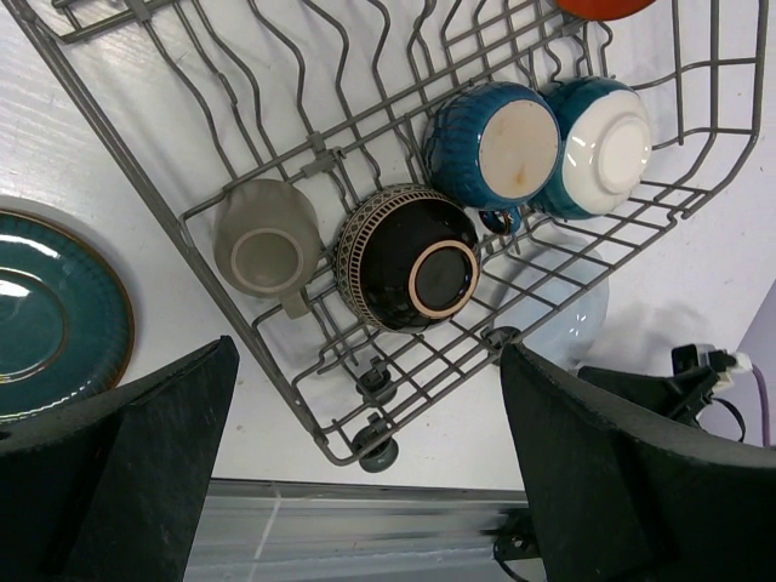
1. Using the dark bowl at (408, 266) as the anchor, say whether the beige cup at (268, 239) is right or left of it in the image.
Left.
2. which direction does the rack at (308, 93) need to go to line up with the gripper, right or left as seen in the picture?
Right.
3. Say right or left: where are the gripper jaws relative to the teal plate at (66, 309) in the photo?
Right.
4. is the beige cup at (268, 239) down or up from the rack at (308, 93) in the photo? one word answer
Down.
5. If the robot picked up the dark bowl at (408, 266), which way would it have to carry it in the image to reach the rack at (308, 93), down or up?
Up.
